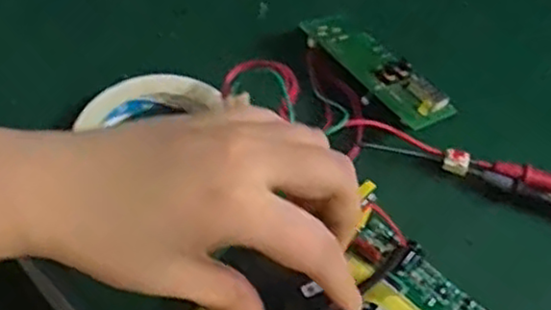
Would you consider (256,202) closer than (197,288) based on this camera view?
Yes

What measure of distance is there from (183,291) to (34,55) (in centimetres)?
31.7

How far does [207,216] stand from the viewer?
10.07 inches

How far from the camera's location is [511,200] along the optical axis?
1.353 feet

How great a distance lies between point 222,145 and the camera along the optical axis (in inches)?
10.58

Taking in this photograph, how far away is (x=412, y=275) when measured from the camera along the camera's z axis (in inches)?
15.28

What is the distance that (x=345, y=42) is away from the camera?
0.456 m

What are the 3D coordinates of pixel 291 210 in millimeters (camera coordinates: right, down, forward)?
(6, 21, 266)

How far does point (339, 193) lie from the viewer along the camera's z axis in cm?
28.9

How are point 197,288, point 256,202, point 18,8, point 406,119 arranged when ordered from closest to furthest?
point 256,202, point 197,288, point 406,119, point 18,8

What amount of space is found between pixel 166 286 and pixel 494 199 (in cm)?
22.0

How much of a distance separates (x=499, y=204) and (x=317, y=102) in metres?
0.129

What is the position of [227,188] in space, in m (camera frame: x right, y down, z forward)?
(-0.017, 0.012, 0.255)

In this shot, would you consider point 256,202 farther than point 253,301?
No

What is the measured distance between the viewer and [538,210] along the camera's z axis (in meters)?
0.408

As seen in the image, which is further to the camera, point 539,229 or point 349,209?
point 539,229

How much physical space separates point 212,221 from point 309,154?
52 millimetres

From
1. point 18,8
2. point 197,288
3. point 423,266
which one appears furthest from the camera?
point 18,8

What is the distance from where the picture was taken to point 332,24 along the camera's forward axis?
18.41 inches

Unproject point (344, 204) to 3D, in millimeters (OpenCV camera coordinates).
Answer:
(29, 21, 294)

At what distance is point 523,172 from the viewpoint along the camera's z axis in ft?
1.378

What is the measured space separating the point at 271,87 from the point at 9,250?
0.182 metres

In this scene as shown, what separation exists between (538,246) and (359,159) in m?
0.113
